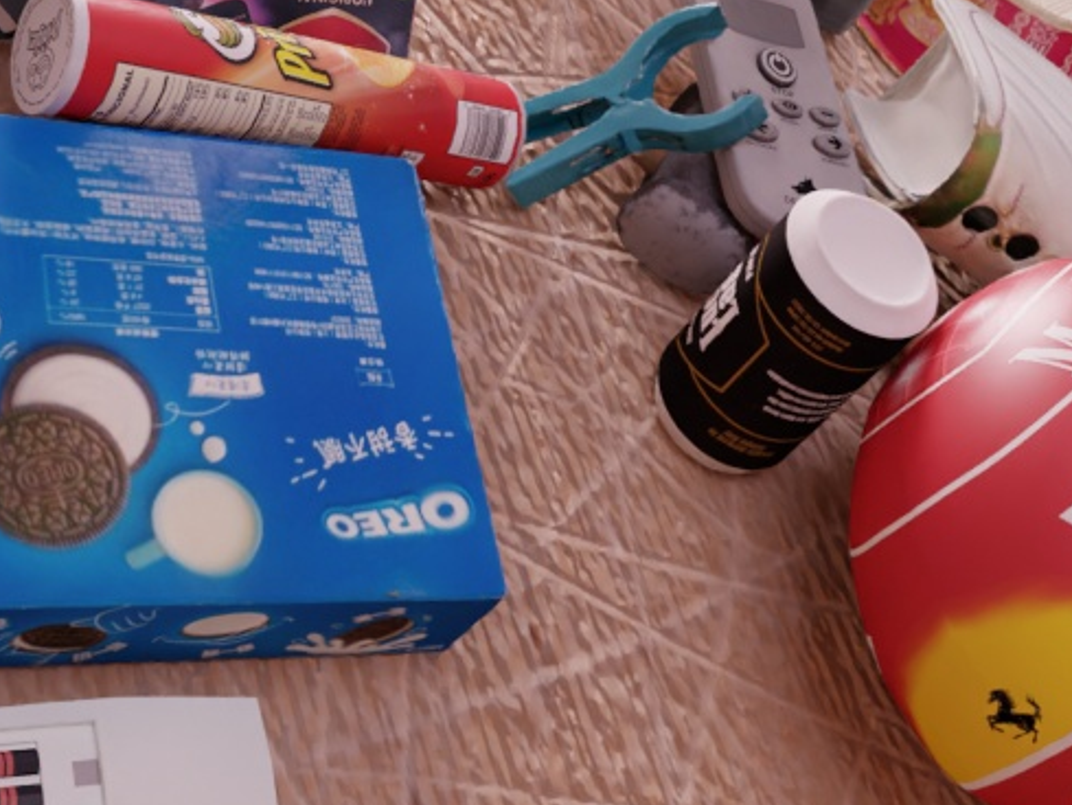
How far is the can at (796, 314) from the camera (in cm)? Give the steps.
Opposite edges: (681, 444), (905, 220)
Real size ≈ 13.3 cm
Apparent size = √((905 - 681)² + (444 - 220)²) = 317 px
Focal length ≈ 2010 px
Depth = focal length × real size / apparent size = 2010 × 13.3 / 317 = 84.3 cm
